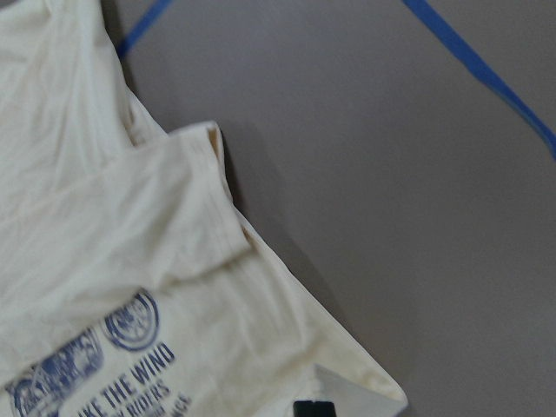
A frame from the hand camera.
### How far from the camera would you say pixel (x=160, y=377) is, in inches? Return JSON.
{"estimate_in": 11.9}

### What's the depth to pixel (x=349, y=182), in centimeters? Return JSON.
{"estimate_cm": 26.7}

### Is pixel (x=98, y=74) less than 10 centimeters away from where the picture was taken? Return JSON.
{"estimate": false}

